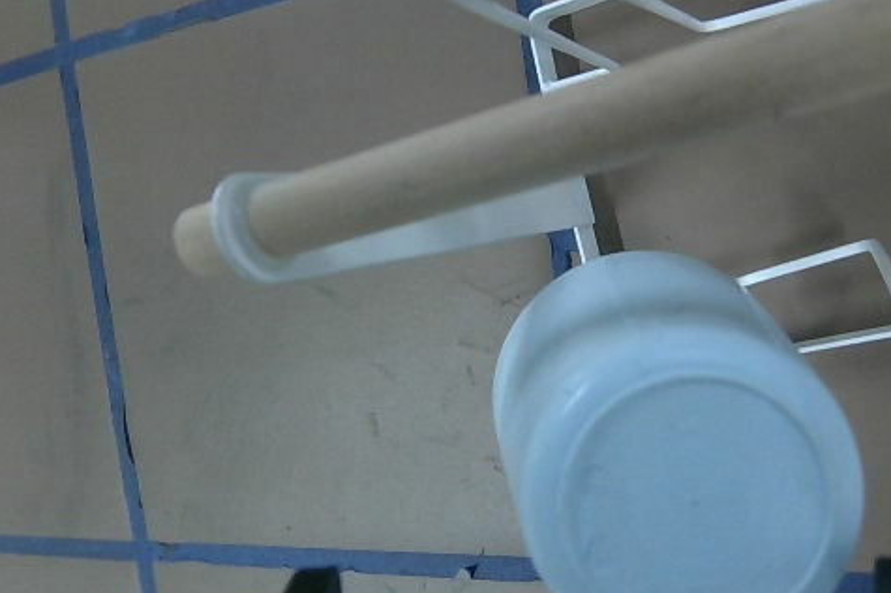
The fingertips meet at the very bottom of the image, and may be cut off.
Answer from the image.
The wooden bar at (685, 128) is how far from the camera? Use a full sentence.
The wooden bar at (685, 128) has a depth from the camera of 11.7 cm.
Report the horizontal and vertical correction that brings the gripper in line with the wooden bar at (685, 128). Use a full sentence.
To line the gripper up with the wooden bar at (685, 128), it should move 0.8 cm to the right and 8.1 cm up.
